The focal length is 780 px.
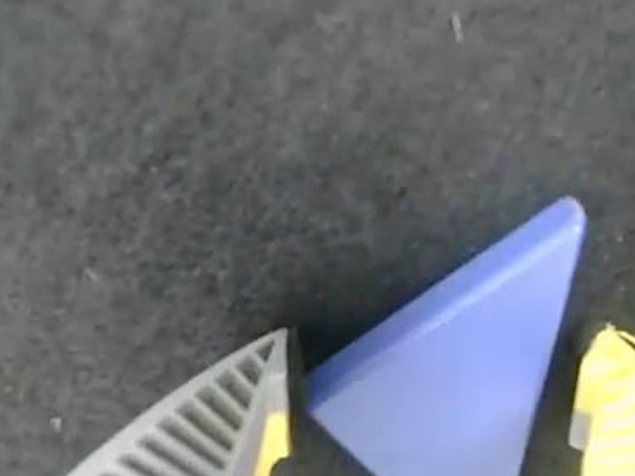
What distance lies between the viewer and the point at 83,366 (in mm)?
123

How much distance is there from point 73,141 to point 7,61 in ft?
0.04

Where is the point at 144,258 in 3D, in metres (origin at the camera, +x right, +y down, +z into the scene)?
(-0.025, 0.003, 0.115)

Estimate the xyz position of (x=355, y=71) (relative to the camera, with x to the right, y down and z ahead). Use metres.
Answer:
(0.005, -0.022, 0.102)

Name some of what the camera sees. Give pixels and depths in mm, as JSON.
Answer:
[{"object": "blue-violet triangle", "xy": [450, 407], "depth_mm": 111}]

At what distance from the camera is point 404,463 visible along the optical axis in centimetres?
11.5

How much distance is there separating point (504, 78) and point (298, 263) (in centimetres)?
3.9

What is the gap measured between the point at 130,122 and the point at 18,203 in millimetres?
21

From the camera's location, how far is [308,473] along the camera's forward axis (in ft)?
0.43

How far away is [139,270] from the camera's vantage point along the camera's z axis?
116 millimetres

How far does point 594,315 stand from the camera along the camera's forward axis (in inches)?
4.59

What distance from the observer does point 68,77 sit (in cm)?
10.4

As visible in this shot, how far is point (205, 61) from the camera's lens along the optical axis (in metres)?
0.10

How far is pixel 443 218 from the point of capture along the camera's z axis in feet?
0.36
